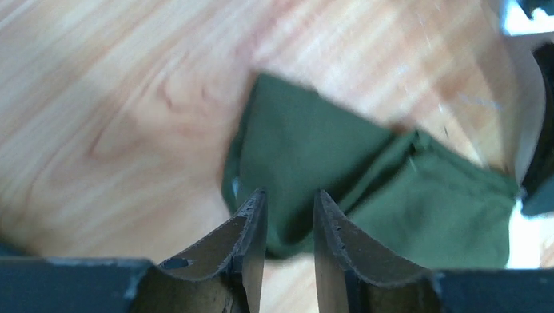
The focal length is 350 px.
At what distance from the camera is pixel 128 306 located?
3.2 centimetres

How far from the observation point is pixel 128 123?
157mm

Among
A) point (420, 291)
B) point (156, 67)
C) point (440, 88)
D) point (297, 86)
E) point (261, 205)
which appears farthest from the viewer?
point (440, 88)

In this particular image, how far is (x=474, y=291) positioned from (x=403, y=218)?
0.649ft

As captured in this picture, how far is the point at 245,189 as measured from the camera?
182 mm

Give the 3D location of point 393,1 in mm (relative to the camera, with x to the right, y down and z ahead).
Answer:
(63, -83, 181)

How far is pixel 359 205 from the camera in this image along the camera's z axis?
20.4cm

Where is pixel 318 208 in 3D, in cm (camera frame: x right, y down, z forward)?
(1.5, 1.9, 12.4)

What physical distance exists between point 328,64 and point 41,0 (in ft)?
0.412

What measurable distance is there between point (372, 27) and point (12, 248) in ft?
0.654

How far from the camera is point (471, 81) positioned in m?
0.212

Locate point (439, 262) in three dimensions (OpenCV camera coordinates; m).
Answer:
(0.114, 0.074, 0.235)

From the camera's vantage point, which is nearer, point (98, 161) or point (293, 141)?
point (98, 161)

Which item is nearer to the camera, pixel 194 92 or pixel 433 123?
pixel 194 92

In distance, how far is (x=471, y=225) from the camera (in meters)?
0.238

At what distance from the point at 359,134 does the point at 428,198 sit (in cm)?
7.1

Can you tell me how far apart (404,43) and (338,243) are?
14.4cm

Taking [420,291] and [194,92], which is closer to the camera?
[420,291]

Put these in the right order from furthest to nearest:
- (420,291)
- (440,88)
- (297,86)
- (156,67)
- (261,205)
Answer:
1. (440,88)
2. (297,86)
3. (156,67)
4. (261,205)
5. (420,291)

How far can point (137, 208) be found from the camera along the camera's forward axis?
168 millimetres

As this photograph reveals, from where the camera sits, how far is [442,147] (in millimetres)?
215

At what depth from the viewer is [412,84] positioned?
0.651ft

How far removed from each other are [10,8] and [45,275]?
143 millimetres
